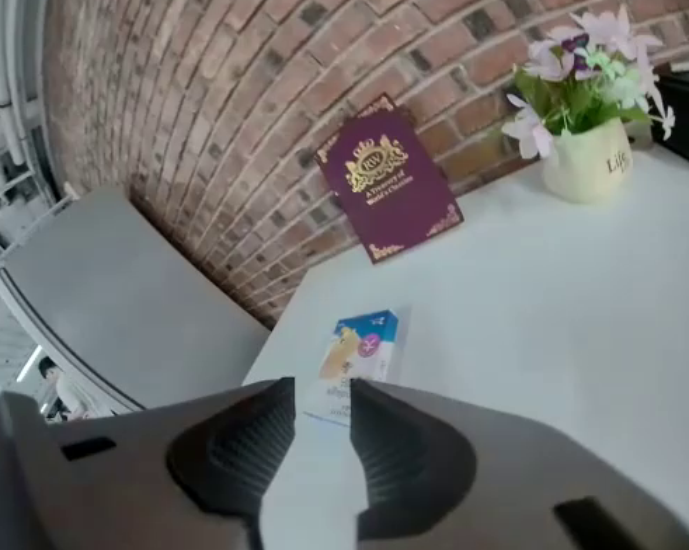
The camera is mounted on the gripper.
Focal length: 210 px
lens-to-pixel (232, 114) distance - 34.6 cm
pixel (490, 274) z-depth - 22.1 cm
proximity winner pixel (265, 177) vs pixel (330, 394) - Pixel (330, 394)
pixel (432, 243) to pixel (490, 274) dist - 11.6 cm
